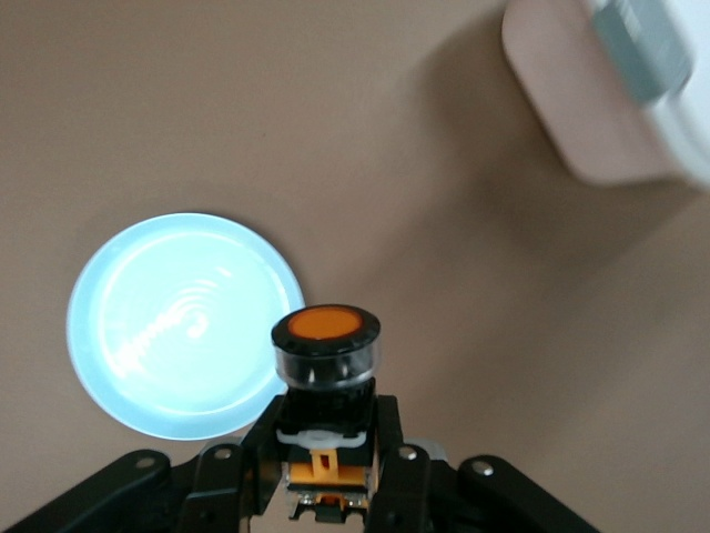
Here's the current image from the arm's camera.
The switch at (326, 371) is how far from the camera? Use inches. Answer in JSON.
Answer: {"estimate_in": 4.9}
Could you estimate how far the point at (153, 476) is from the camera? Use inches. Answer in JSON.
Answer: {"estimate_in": 4.1}
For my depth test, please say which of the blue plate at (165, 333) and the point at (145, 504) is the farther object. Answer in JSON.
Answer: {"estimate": "blue plate at (165, 333)"}
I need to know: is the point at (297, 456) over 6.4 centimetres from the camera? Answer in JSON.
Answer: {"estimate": true}
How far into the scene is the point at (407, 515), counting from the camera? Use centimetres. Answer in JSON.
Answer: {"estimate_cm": 8.6}
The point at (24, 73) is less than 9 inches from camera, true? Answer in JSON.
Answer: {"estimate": false}
